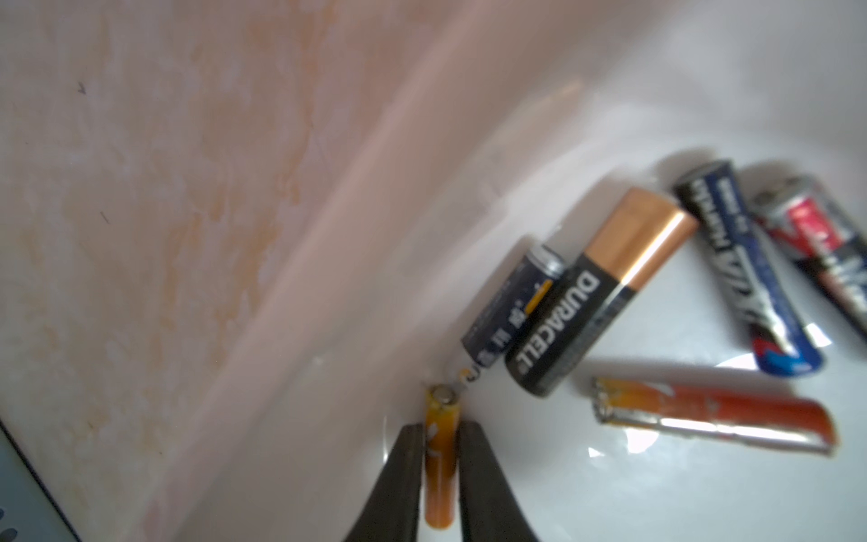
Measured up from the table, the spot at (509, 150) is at 0.000 m.
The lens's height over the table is 0.080 m.
